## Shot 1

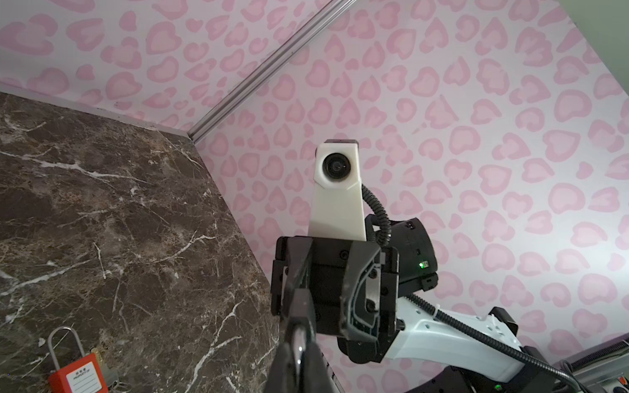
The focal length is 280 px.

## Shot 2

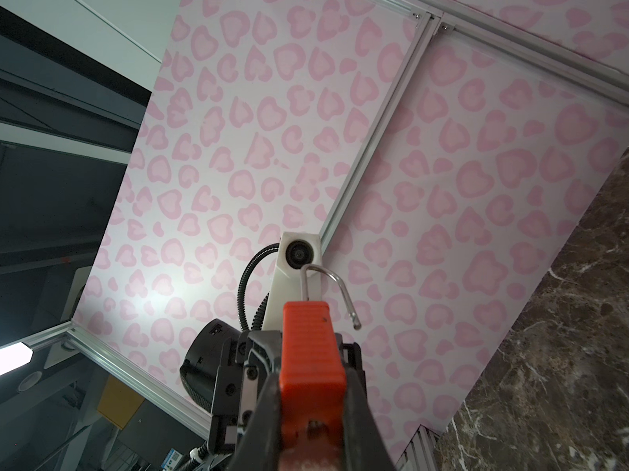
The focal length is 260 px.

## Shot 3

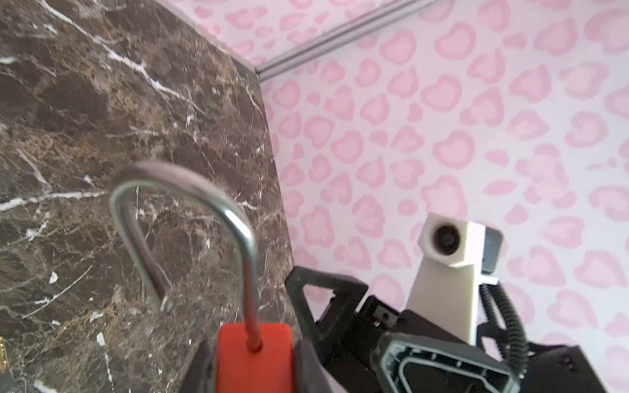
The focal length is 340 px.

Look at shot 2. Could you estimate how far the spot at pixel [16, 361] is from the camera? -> 56.6 centimeters
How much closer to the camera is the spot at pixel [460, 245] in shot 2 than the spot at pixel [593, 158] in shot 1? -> 11.2 centimeters
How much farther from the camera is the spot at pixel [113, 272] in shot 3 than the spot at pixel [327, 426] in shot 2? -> 22.2 centimeters
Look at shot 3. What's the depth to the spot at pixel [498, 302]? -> 25.9 centimeters
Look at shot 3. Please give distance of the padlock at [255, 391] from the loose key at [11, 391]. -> 24.6 centimeters
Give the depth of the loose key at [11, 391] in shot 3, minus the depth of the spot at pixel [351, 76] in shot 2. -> -37.3 centimeters
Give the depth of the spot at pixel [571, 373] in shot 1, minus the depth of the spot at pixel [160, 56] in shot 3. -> 22.6 centimeters
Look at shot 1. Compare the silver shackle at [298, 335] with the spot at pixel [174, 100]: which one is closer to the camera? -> the silver shackle at [298, 335]
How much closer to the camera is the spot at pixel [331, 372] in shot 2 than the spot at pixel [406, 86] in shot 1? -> 67.5 centimeters
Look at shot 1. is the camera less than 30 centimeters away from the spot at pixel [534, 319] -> nope
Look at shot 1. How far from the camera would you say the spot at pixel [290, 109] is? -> 82.3 centimeters
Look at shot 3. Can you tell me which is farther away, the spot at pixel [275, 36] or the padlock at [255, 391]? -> the spot at pixel [275, 36]
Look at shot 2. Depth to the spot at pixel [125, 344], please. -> 71.8 centimeters
